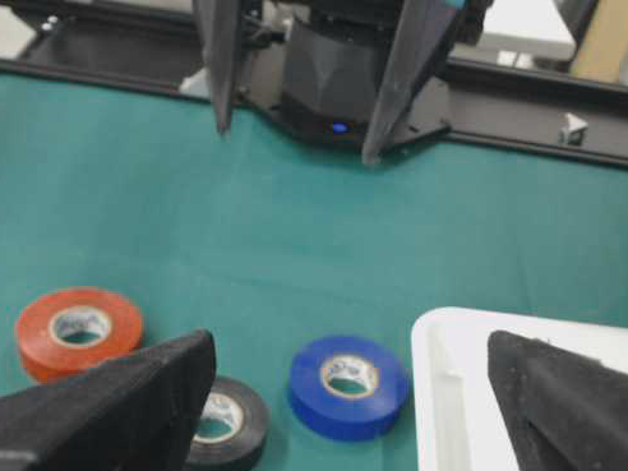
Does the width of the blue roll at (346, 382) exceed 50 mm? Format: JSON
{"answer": true}

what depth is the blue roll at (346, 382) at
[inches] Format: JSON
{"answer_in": 20.0}

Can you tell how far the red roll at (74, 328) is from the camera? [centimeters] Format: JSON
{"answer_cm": 49.5}

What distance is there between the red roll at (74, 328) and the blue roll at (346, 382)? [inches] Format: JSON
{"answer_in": 6.5}

